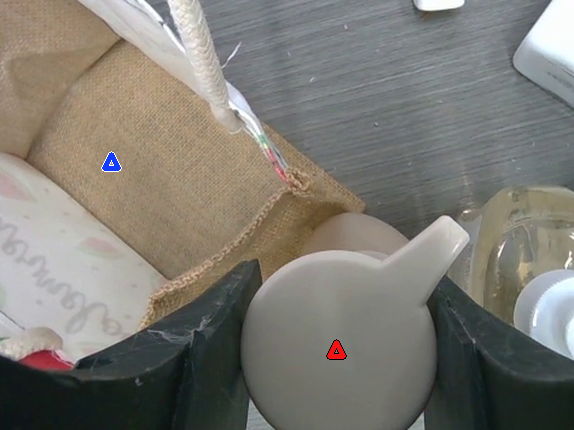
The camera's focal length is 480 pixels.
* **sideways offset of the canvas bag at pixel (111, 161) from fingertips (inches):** 6.5 left
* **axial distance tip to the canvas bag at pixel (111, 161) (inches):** 6.7
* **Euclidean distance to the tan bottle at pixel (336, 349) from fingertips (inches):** 1.6
